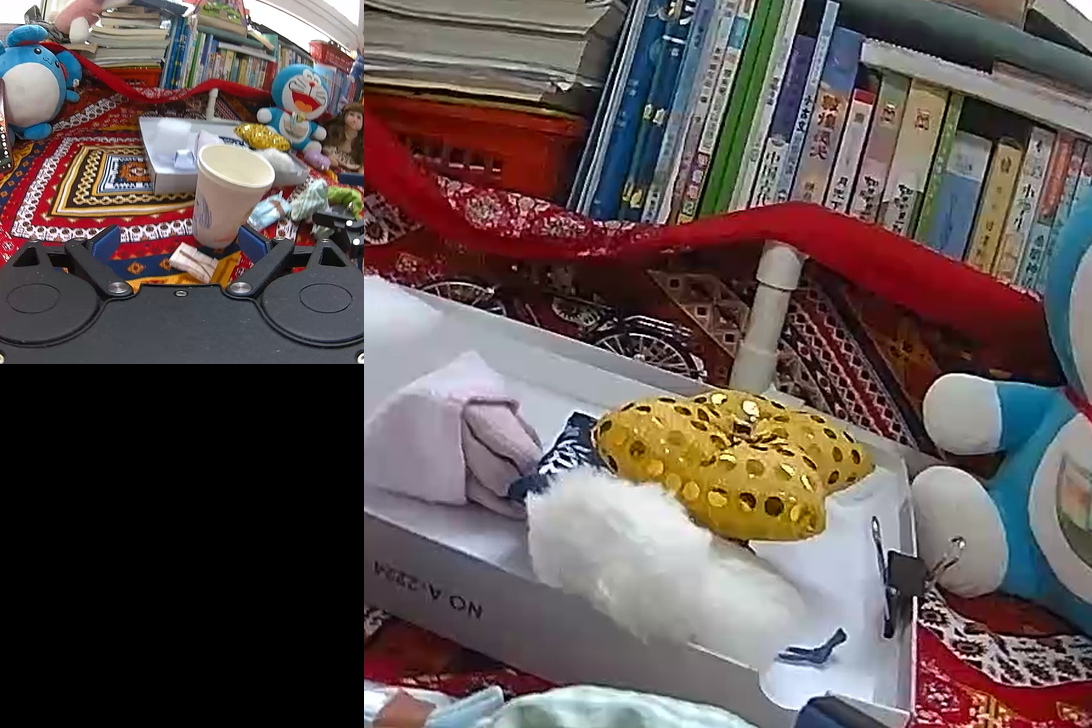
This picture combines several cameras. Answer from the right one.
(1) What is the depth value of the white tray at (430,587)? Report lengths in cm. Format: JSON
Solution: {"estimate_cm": 25.3}
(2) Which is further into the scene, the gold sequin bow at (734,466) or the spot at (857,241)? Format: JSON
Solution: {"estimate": "spot at (857,241)"}
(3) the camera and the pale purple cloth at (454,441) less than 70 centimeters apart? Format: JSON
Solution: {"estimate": true}
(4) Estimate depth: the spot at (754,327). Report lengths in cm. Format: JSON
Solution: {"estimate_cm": 53.4}
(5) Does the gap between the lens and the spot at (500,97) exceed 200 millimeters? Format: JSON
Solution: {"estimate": true}
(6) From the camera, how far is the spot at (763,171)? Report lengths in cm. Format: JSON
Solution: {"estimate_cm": 57.2}
